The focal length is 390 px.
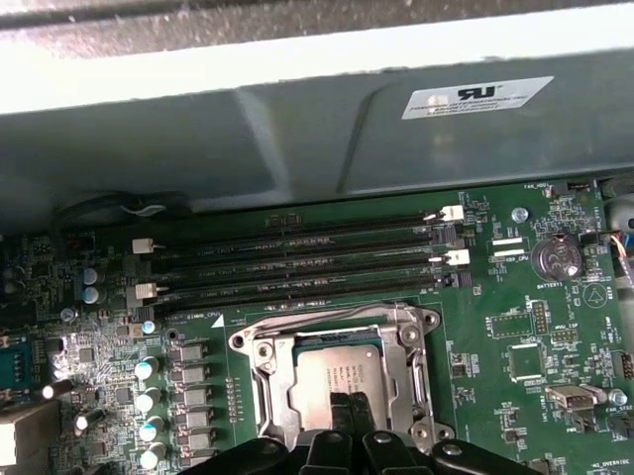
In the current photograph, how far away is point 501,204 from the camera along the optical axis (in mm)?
197

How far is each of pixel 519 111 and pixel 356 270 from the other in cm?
10.8

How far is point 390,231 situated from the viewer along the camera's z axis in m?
0.193

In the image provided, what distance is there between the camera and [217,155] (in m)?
0.122

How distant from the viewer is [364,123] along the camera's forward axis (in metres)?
0.098

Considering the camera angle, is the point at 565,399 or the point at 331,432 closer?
the point at 331,432

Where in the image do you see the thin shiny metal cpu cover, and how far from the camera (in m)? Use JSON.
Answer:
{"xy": [284, 389], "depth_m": 0.183}

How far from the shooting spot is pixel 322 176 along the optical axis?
0.491 ft

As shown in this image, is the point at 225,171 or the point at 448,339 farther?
the point at 448,339

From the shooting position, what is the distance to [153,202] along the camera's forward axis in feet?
0.563

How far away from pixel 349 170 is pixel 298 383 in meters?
0.102

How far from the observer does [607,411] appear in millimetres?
190

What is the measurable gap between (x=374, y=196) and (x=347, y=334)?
0.070m

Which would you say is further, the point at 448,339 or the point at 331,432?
the point at 448,339

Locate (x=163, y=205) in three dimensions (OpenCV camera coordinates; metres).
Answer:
(-0.069, -0.017, 0.177)

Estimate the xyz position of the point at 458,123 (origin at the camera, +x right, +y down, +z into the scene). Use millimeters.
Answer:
(38, -32, 106)

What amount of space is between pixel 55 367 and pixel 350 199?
167 mm

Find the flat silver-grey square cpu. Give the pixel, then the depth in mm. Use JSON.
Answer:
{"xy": [335, 383], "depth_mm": 182}

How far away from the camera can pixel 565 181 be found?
198 millimetres
